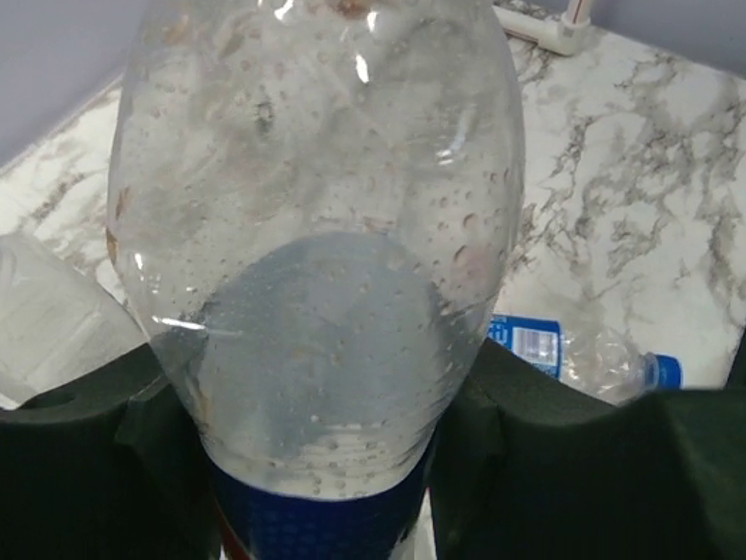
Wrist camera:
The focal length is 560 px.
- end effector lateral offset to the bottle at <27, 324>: left by 0.179 meters
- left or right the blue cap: right
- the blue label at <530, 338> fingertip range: 0.313 meters
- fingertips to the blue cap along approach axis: 0.100 meters
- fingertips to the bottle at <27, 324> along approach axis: 0.077 meters
